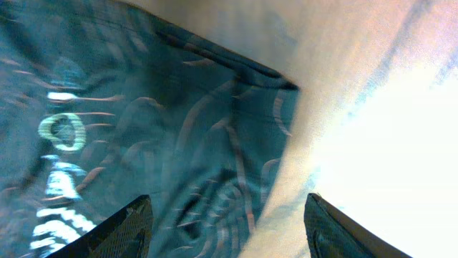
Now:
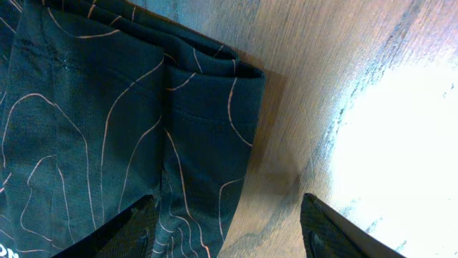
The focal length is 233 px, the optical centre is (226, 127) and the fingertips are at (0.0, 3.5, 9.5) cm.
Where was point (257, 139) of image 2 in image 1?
[293, 130]
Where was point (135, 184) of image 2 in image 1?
[201, 164]
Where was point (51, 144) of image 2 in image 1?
[145, 133]
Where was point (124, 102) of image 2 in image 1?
[203, 104]
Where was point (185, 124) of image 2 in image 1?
[244, 119]
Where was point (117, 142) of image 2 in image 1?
[193, 132]
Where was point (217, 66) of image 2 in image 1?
[268, 82]
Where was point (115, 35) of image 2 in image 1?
[206, 61]
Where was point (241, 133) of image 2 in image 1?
[282, 126]
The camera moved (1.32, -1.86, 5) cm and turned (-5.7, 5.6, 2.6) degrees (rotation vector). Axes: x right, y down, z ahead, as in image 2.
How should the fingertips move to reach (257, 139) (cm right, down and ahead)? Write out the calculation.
In image 1: (293, 130)
Lens distortion: small
With the camera's turn undone = (293, 130) rotated by (5.7, -5.6, -2.6) degrees = (269, 104)
Disparity in y = 104 - 139 = -35 px
Pixels from centre = 104 - 127 = -23 px
Depth = (focal length · move down - pixels from centre · move ahead) / disparity = (233 · (-1.86) - (-23) · 5) / (-35) = (-433.38 - (-115)) / (-35) = -318.38 / (-35) = 9.1 cm
Right of the camera = (x - centre x) · depth / focal length = (257 - 226) · 9.1 / 233 = 1.2 cm
Down from the camera = (y - centre y) · depth / focal length = (139 - 127) · 9.1 / 233 = 0.5 cm
Offset = (right, down, depth) - fingertips = (1.2, 0.5, 9.1) - (0.0, 3.5, 9.5) = (1.2, -3.0, -0.4) cm
Is that point where the fingertips would close? no
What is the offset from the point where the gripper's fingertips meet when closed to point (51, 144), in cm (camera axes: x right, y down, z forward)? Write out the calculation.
In image 1: (145, 133)
Lens distortion: small
With the camera's turn undone = (145, 133) rotated by (5.7, -5.6, -2.6) degrees = (118, 114)
Disparity in x = 118 - 51 = 67 px
Pixels from centre = 118 - 226 = -108 px
Depth = (focal length · move right - pixels from centre · move ahead) / disparity = (233 · 1.32 - (-108) · 5) / 67 = (307.56 - (-540)) / 67 = 847.56 / 67 = 12.7 cm
Right of the camera ≈ -9.7 cm
Down from the camera ≈ 0.9 cm
Offset = (right, down, depth) - fingertips = (-9.7, 0.9, 12.7) - (0.0, 3.5, 9.5) = (-9.7, -2.6, 3.2) cm
Is that point where the fingertips would close? no
